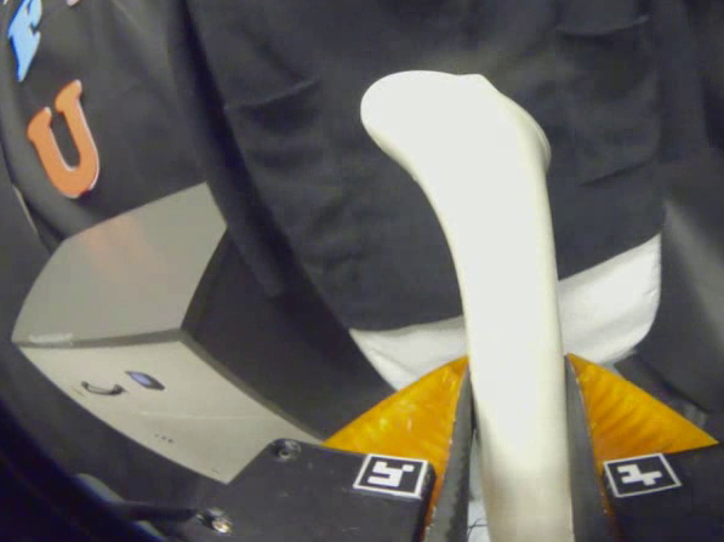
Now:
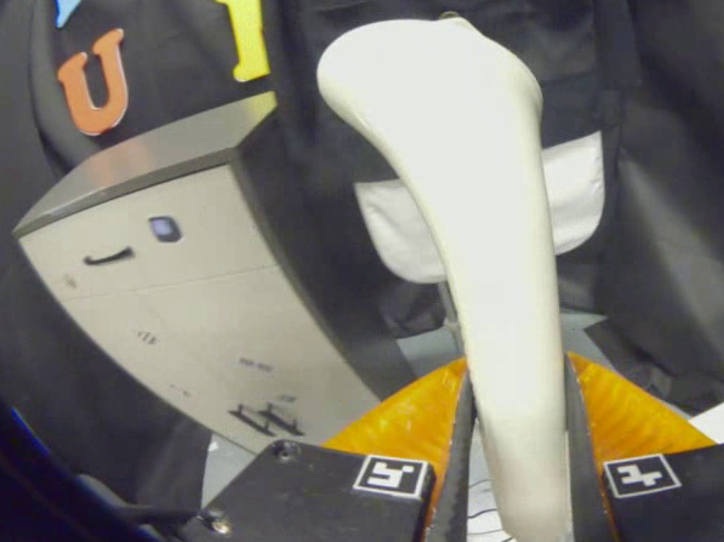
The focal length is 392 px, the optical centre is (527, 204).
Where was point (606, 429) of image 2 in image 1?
on the gripper
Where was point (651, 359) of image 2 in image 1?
[685, 396]
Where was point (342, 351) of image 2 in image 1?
hidden
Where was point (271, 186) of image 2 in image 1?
[247, 331]
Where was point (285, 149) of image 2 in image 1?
[259, 264]
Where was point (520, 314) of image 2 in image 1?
moved
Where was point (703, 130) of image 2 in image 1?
out of view
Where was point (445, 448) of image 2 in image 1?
on the gripper
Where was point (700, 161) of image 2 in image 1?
out of view
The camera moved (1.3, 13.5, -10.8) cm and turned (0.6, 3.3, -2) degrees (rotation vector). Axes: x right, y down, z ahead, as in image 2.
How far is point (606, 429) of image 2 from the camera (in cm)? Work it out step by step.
Same point in image 1: it moves with the camera, so can't triangulate
Depth by eye: about 8.7 cm
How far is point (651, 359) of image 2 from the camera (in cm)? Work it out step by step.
Same point in image 1: (685, 396)
Lens distortion: too large to triangulate
Depth by eye: about 108.5 cm
